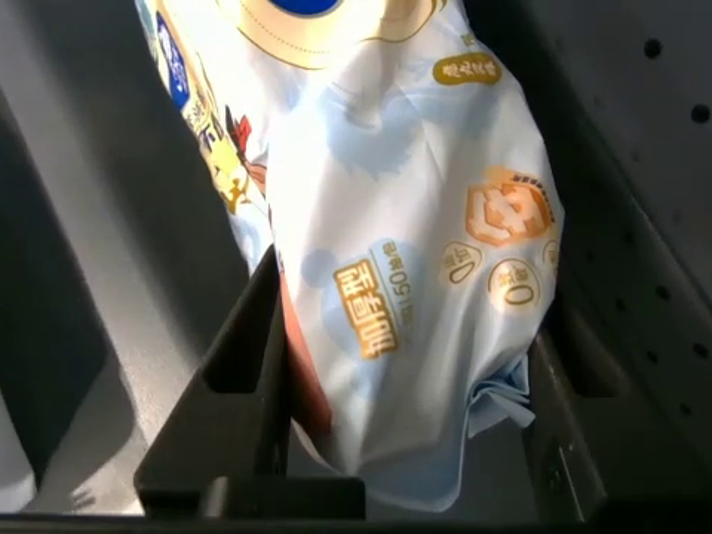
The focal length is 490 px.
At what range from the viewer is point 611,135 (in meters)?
0.187

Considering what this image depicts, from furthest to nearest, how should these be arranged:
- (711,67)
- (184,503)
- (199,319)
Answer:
1. (199,319)
2. (711,67)
3. (184,503)

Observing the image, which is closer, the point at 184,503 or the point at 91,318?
the point at 184,503

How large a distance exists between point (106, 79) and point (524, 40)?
0.179m

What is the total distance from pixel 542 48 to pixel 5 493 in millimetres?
244

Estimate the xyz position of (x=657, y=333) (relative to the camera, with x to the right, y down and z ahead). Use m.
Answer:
(0.127, 0.028, 0.202)

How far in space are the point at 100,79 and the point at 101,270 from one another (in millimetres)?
85

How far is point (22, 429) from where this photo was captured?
0.550 feet

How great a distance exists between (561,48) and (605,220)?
0.237 ft

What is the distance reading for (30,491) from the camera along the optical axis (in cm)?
15.4

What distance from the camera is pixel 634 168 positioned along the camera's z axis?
0.607ft

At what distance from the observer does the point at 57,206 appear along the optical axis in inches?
7.46

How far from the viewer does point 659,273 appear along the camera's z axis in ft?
0.630

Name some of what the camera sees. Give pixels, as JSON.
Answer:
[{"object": "soft pack", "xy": [389, 254]}]

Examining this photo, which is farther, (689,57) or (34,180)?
(34,180)

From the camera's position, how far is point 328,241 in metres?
0.093

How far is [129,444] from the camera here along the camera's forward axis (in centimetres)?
17.2

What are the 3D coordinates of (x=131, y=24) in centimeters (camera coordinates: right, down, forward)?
(-10.0, -10.8, 21.4)
